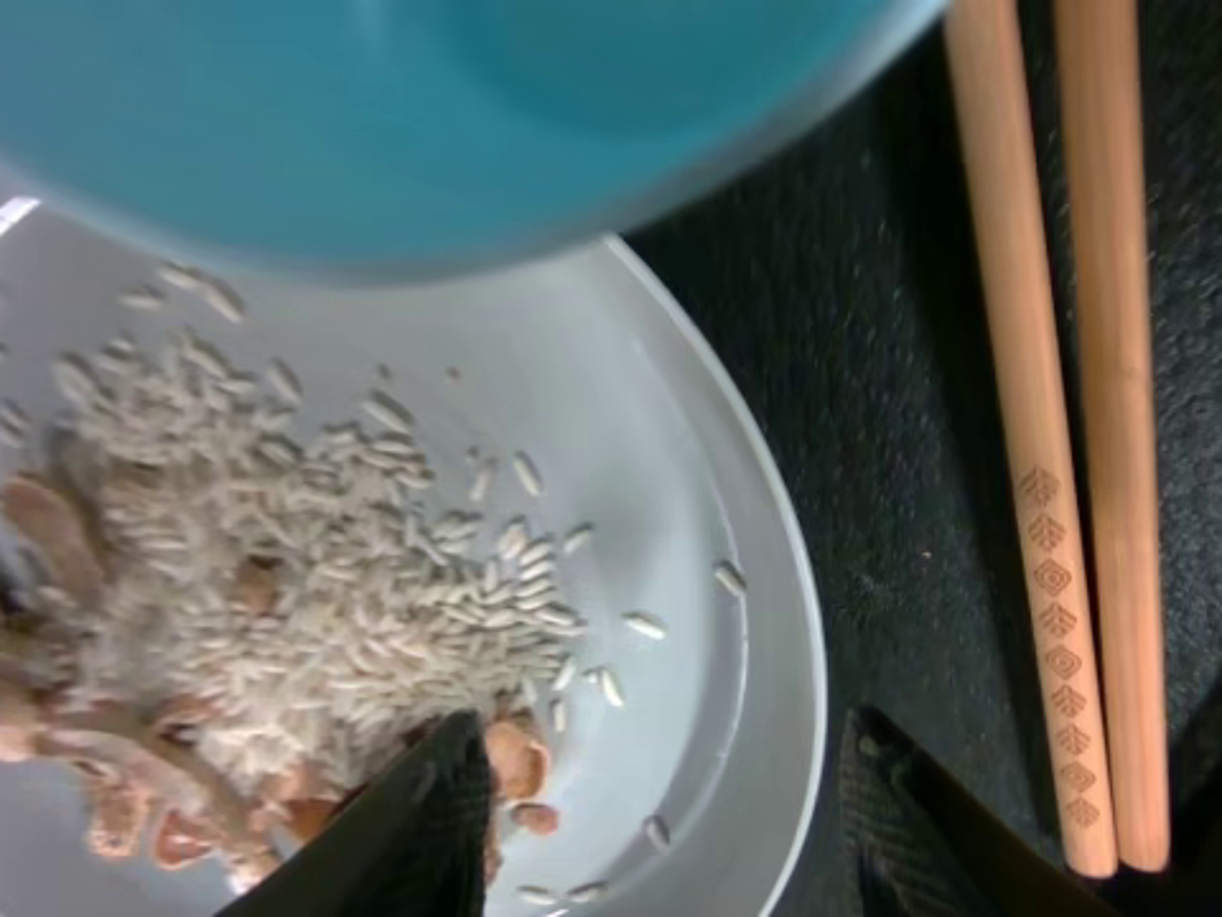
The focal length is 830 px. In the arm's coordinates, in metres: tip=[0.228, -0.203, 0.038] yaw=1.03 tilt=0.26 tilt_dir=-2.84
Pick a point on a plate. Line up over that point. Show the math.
Plate: at (548, 357)
Spot straight below the gripper: (719, 592)
Offset right in the picture ≈ -0.025 m
Offset up in the picture ≈ 0.038 m
Picture right, in the arm's axes = (cos(yaw), sin(yaw)) = (cos(1.03), sin(1.03)) = (0.515, 0.857)
Picture up, in the arm's axes = (-sin(yaw), cos(yaw)) = (-0.857, 0.515)
Move = offset right * picture right + offset up * picture up = -0.025 * (0.515, 0.857) + 0.038 * (-0.857, 0.515) = (-0.045, -0.002) m
Target = tip + move = (0.228, -0.203) + (-0.045, -0.002) = (0.183, -0.205) m
Length of the move = sqrt((-0.045)^2 + (-0.002)^2) = 0.045 m
Lined up to begin with (within 0.02 m)? 0.045 >= 0.02, so no
